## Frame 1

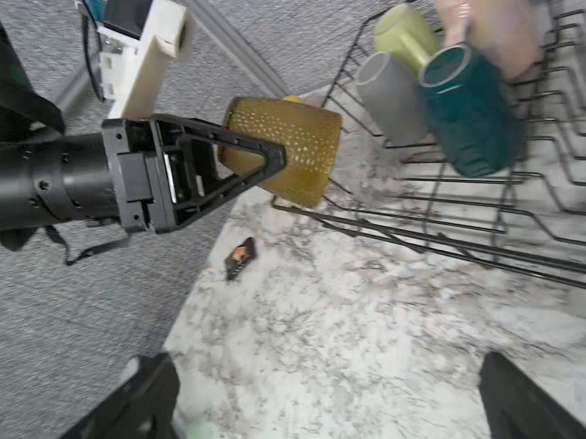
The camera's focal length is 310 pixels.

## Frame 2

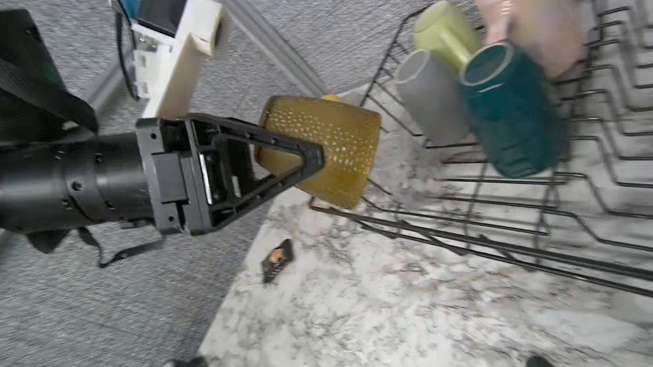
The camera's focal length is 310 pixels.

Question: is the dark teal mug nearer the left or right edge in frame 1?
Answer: Right.

